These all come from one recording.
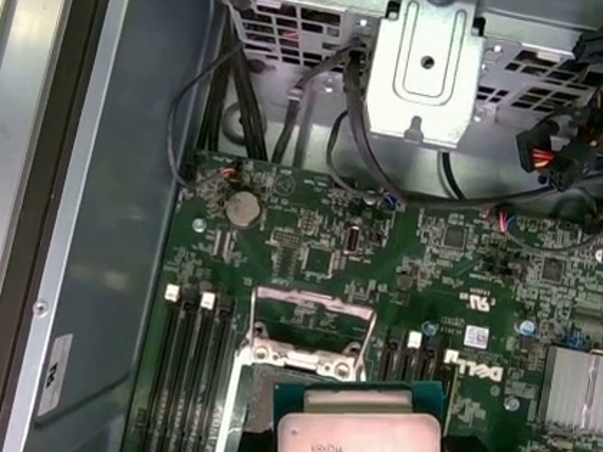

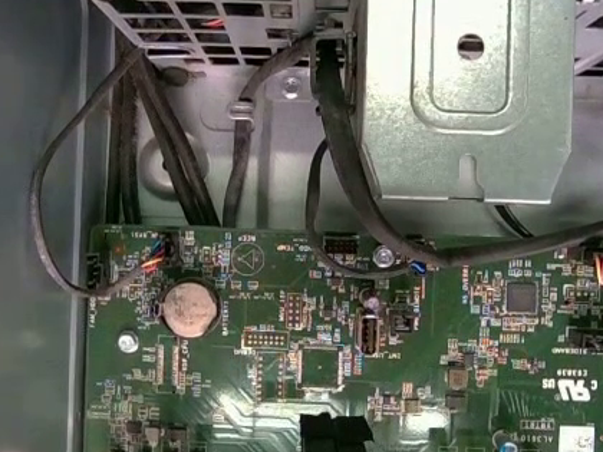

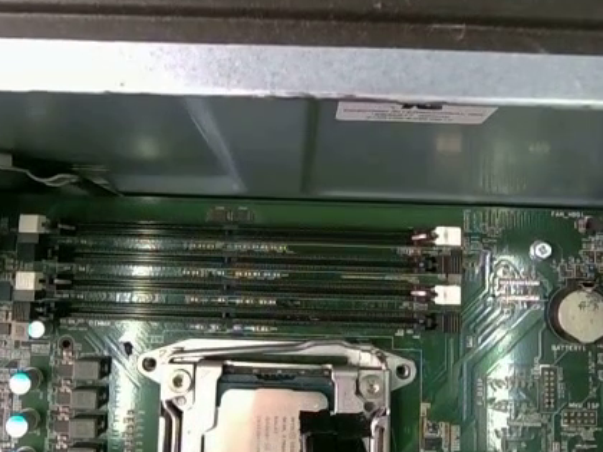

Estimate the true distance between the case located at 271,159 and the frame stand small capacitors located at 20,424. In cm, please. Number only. 13.5
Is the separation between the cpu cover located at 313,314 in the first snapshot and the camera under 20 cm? no
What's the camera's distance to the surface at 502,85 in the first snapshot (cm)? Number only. 30.7
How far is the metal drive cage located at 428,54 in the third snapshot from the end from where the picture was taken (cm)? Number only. 25.2
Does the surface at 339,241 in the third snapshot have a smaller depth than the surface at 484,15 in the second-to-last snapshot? no
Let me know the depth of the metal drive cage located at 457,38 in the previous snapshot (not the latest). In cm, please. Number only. 13.0
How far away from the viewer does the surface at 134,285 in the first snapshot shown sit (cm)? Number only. 29.2
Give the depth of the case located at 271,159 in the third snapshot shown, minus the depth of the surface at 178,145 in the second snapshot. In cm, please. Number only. -6.5
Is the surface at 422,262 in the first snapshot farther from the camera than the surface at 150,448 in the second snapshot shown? yes
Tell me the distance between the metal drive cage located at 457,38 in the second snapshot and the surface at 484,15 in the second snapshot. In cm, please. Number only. 0.8
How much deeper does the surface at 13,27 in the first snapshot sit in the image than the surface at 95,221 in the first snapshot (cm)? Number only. 14.1
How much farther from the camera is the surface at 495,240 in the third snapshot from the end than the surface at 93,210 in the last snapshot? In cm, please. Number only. 11.1
